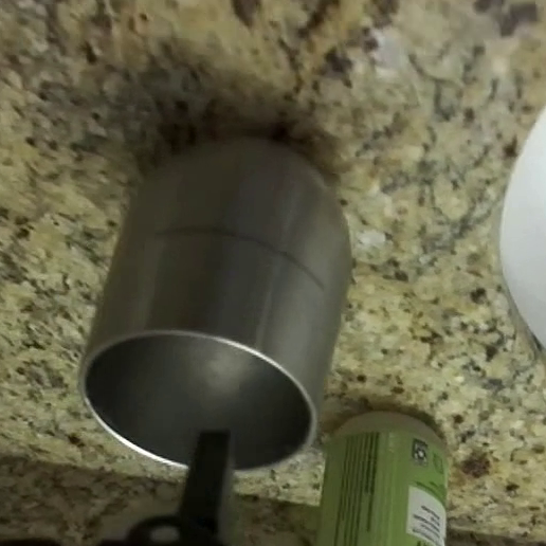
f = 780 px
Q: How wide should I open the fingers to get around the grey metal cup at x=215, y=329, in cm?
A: 8.0 centimeters
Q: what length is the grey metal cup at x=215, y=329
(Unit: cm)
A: Around 12.4 centimeters, longest side.
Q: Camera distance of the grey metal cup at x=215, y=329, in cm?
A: Estimated at 23.2 centimeters.
